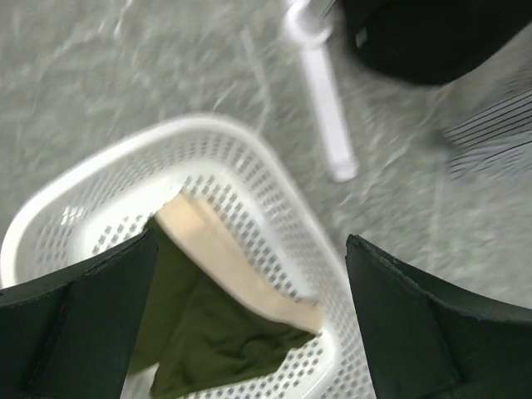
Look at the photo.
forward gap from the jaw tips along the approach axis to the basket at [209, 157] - 6.8 inches
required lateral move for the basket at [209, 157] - left
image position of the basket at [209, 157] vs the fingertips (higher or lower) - higher
